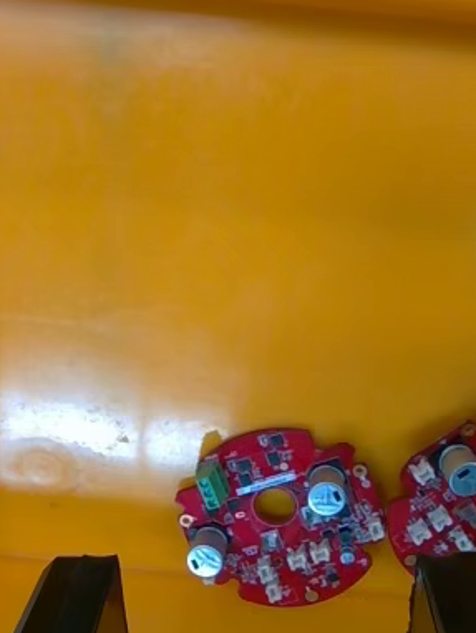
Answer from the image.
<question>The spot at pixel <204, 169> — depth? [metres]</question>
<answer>0.246</answer>
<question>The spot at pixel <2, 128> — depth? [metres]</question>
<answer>0.247</answer>
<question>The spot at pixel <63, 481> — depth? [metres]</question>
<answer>0.317</answer>
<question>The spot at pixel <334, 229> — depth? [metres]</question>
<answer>0.252</answer>
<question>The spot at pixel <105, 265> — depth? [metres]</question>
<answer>0.267</answer>
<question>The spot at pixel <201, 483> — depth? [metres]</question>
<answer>0.290</answer>
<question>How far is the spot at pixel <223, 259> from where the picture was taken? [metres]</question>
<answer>0.261</answer>
